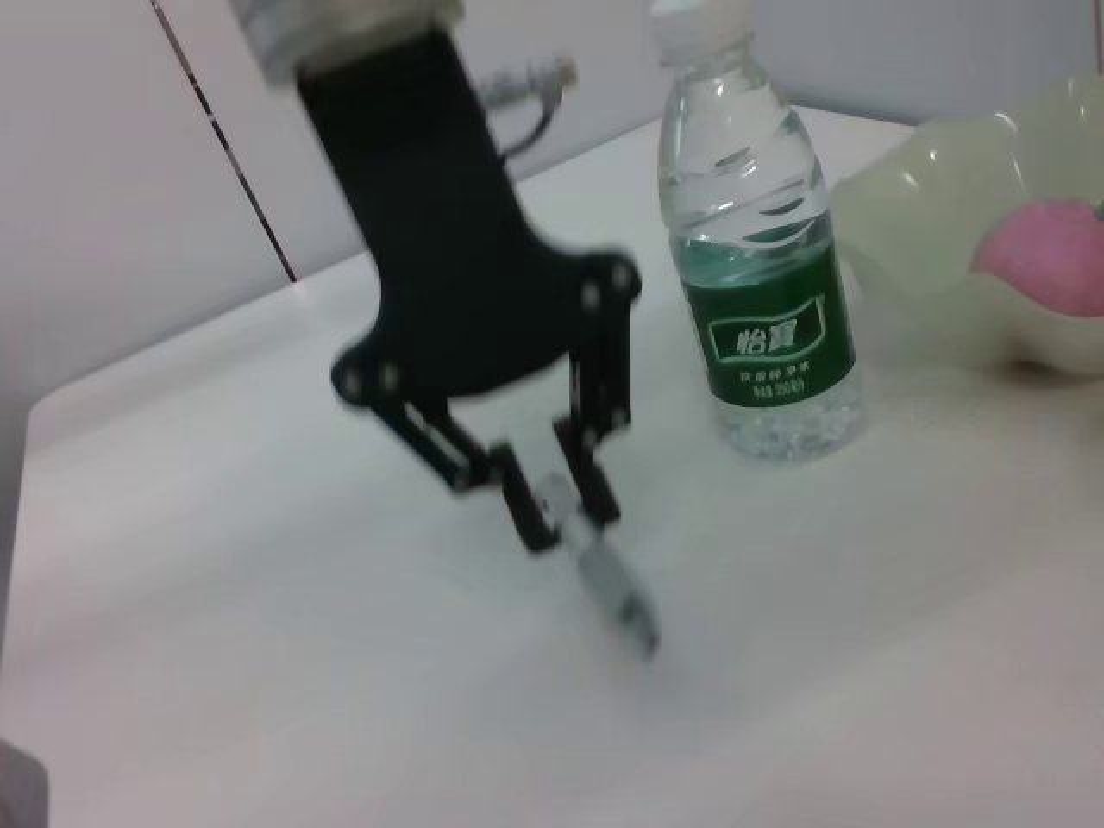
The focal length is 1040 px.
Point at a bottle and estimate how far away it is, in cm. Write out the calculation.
Position in the image: (754, 259)
Endpoints: (669, 239), (829, 212)
Size in pixels = sqrt((829 - 669)**2 + (239 - 212)**2) = 162 px
Real size ~ 5.7 cm
Depth = focal length * real size / size in pixels = 1040 * 5.7 / 162 = 36.6 cm
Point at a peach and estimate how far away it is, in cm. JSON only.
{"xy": [1044, 257], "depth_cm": 38.6}
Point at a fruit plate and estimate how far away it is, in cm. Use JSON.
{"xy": [949, 207], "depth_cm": 50.8}
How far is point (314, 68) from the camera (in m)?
0.258
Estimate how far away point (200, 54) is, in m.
0.742
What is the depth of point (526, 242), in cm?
28.7
